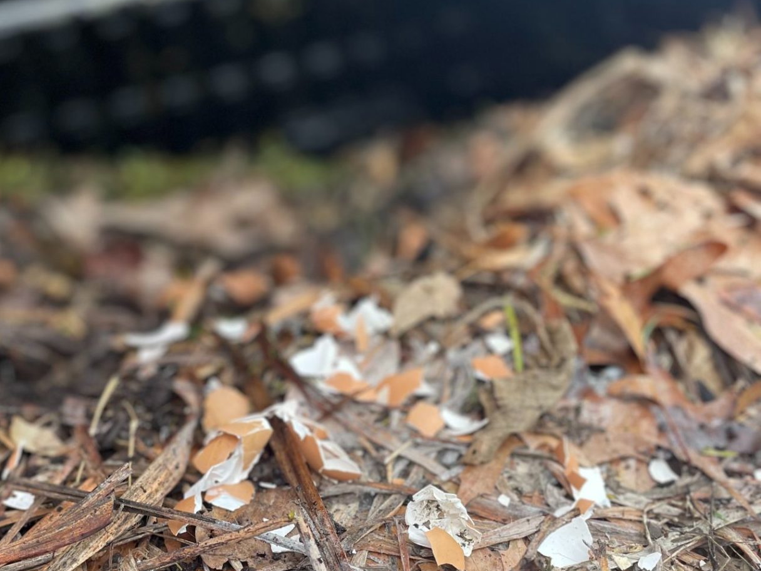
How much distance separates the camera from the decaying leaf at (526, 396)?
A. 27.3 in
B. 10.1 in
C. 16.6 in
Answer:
C
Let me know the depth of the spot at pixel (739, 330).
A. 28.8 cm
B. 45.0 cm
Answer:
B
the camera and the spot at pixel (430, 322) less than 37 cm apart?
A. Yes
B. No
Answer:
B
